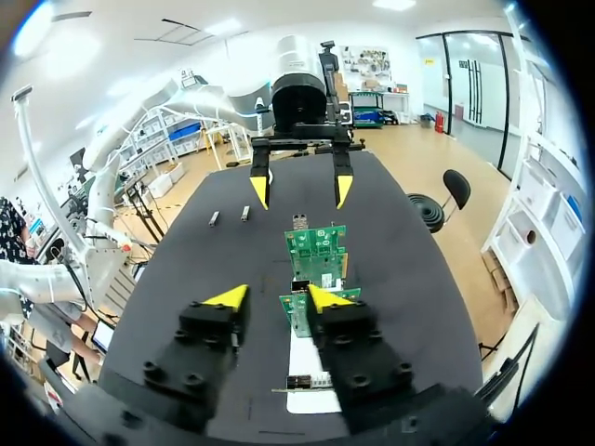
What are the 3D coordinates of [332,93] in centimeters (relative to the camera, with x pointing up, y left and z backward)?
(124.4, -47.3, -165.3)

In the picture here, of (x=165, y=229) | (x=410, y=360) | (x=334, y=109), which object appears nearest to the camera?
(x=410, y=360)

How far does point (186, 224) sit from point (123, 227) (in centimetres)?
272.5

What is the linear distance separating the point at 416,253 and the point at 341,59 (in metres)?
4.02

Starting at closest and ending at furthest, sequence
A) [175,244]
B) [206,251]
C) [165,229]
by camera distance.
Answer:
[206,251] < [175,244] < [165,229]

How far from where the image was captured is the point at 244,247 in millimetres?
411

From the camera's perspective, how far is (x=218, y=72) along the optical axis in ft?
9.22

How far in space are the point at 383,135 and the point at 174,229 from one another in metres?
3.43

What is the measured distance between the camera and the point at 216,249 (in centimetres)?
42.0

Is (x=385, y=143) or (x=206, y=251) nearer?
(x=206, y=251)

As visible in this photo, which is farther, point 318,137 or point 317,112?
point 318,137

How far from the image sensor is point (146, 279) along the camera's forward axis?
37.5cm

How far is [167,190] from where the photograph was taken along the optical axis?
2786 mm

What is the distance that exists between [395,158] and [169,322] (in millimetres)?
2654

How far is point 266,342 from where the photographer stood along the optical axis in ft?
0.80

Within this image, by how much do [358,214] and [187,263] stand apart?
0.41 m

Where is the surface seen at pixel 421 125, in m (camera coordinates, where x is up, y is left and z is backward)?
(1.982, -2.964, -3.168)

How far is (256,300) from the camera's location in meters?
0.30

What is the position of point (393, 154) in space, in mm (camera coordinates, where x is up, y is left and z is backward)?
(833, -1450, -2249)

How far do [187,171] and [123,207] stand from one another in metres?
1.51

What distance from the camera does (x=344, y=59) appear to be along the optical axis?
2.72 m

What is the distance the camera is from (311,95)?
196 millimetres

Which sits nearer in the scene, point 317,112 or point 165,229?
point 317,112
